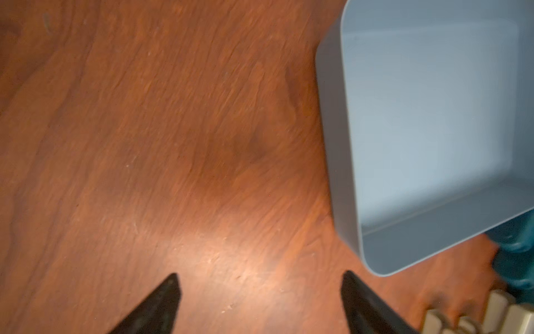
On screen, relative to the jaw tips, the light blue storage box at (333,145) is higher.
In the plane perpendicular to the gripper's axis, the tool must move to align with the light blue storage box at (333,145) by 5.4 cm to the right and 3.8 cm up.
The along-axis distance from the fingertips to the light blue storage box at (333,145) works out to 7.6 cm.
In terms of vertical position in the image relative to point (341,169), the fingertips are further down.
